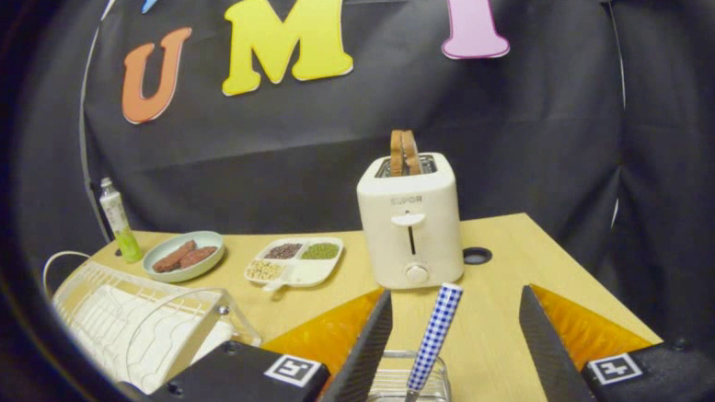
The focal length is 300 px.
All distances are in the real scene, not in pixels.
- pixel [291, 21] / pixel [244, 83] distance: 8.0 inches.
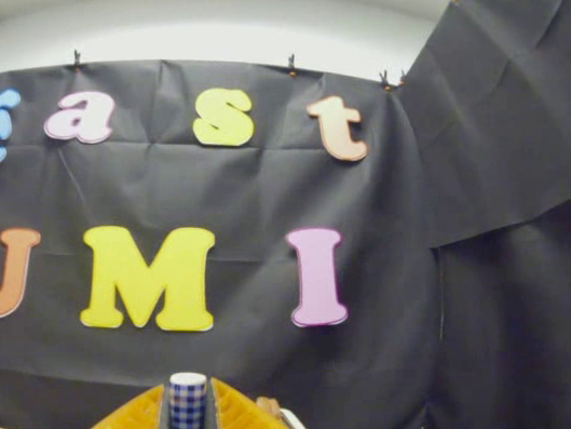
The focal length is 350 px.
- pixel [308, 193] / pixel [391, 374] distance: 26.1 inches.
